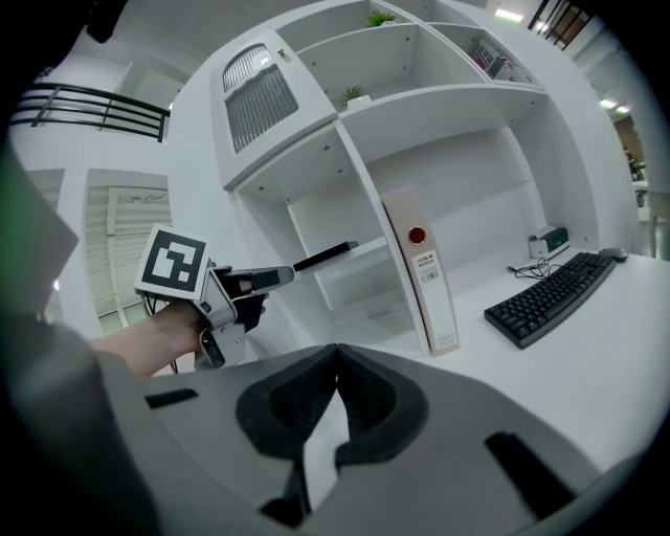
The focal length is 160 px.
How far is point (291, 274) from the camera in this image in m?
0.24

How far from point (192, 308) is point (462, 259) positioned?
695mm

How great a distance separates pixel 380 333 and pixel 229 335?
1.250ft

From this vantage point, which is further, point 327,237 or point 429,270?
point 327,237

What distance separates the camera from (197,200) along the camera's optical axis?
840 mm

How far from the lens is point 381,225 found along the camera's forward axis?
25.9cm

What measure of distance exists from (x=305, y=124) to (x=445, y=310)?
0.44 m

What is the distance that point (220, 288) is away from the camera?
0.446ft

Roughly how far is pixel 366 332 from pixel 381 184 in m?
0.50

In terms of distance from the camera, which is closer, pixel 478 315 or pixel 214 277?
pixel 214 277

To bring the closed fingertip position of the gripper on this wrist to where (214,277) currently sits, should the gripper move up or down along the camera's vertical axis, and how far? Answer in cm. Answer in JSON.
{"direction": "up", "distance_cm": 4.2}

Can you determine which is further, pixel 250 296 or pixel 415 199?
pixel 415 199

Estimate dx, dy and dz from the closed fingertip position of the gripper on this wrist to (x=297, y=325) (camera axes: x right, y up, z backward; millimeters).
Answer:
(-91, -90, -264)

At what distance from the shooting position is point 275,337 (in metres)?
0.81

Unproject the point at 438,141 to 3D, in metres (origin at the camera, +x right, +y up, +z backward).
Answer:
(0.369, 0.461, -0.432)

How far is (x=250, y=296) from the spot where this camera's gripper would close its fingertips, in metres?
0.14

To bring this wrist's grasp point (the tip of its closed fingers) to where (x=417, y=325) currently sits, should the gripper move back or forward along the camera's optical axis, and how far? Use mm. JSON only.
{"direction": "forward", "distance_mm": 167}

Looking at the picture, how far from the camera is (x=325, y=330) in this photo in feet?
1.58

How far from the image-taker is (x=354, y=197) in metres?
0.56

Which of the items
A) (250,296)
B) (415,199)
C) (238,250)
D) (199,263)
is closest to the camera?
(199,263)

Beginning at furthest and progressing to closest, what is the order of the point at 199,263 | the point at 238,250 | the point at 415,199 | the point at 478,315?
the point at 238,250 > the point at 478,315 > the point at 415,199 > the point at 199,263

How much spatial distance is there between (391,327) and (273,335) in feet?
2.22

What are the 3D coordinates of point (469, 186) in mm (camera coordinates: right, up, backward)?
(475, 290, -436)

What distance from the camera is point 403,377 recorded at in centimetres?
6.1

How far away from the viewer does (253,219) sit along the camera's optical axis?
345 mm

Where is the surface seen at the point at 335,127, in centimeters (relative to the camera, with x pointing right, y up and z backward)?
(-0.4, 26.5, -24.2)

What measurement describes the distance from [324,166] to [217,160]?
11.03 inches
